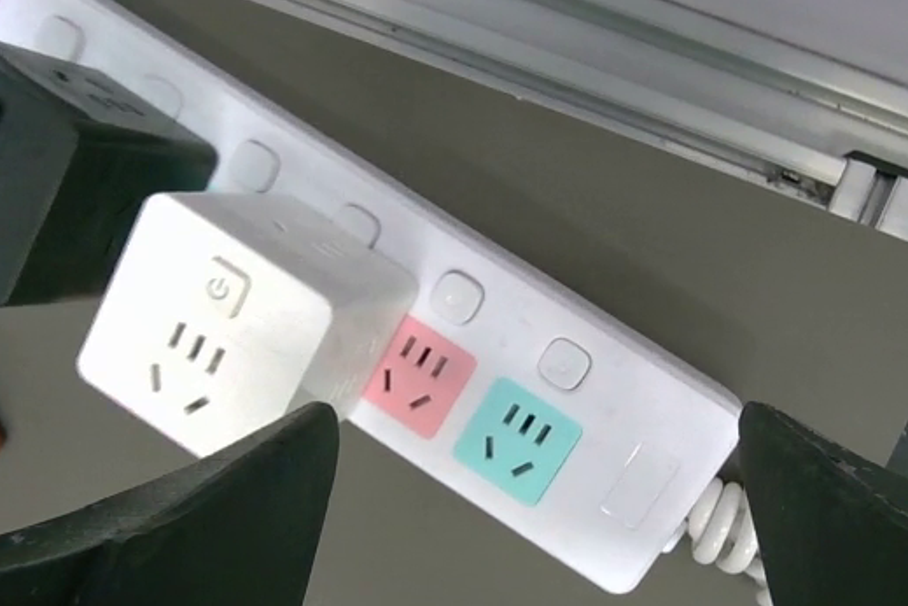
(1) To reach the button near (564, 366), which way would the plug near (245, 310) need to slide across the image, right or left?
Solution: right
(2) Does a 2 centimeters forward stroke of the gripper leave the fingertips short of the plug near (245, 310)?
Solution: yes
